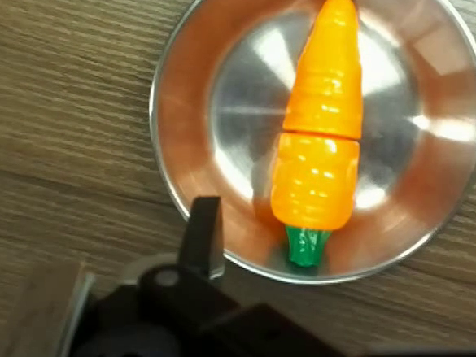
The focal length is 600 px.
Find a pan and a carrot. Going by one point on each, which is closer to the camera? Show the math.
Pan: at (224, 79), depth ~ 26.4 cm
Carrot: at (317, 150), depth ~ 23.9 cm
Compare the depths: 23.9 < 26.4
Closer: carrot
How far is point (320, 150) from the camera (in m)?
0.239
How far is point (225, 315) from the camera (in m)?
0.102
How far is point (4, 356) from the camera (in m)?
0.094
